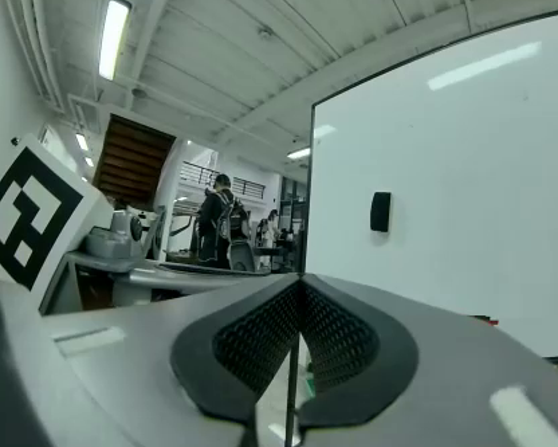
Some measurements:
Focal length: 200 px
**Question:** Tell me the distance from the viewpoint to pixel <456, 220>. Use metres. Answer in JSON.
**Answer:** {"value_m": 0.355}

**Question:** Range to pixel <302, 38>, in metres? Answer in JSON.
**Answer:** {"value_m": 1.342}

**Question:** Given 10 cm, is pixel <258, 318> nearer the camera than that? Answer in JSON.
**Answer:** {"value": true}

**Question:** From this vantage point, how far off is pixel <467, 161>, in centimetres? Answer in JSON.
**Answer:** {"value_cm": 33.0}

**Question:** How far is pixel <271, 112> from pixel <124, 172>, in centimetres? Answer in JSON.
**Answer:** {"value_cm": 298.6}

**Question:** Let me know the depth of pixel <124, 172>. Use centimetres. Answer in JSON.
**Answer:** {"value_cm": 328.5}

